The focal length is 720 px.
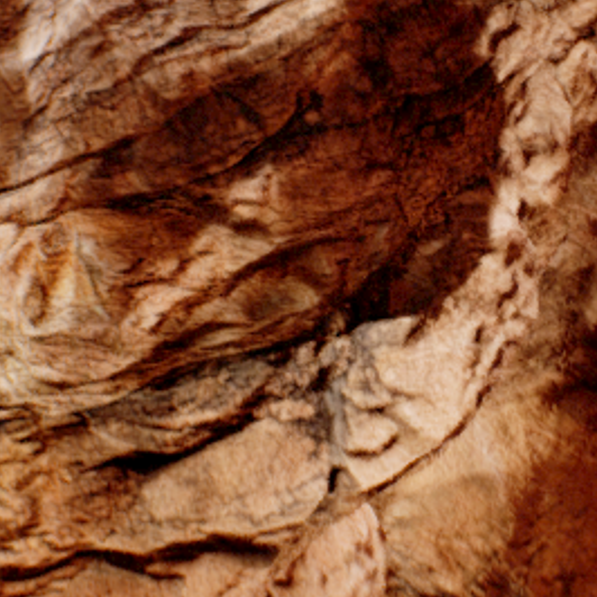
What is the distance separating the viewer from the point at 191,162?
12410 millimetres

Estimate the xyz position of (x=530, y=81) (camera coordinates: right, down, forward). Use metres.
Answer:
(3.30, -3.11, 9.61)

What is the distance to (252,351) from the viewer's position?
37.6ft

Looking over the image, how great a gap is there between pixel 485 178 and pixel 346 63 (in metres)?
2.81

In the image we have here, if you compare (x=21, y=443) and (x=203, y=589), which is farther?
(x=21, y=443)

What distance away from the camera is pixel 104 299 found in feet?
41.3

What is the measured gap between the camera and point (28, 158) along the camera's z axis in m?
14.2

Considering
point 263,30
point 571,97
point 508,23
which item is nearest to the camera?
point 571,97

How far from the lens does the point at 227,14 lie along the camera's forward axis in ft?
40.1

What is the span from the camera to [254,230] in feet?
38.2

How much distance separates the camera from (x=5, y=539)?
40.5ft

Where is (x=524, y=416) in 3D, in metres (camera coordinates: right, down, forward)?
(2.74, 1.42, 8.49)

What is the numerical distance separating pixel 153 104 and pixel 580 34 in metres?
6.99

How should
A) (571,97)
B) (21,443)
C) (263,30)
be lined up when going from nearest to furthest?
(571,97), (263,30), (21,443)

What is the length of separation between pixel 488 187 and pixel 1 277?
846 centimetres

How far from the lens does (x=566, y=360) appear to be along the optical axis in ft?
28.5

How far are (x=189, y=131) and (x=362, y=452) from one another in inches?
239

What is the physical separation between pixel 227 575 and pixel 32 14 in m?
10.8

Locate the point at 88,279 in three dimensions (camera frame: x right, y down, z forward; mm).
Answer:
(-3229, -395, 12725)

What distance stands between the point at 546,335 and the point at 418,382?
1785 millimetres

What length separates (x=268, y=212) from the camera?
11460mm

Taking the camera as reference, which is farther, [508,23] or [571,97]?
[508,23]
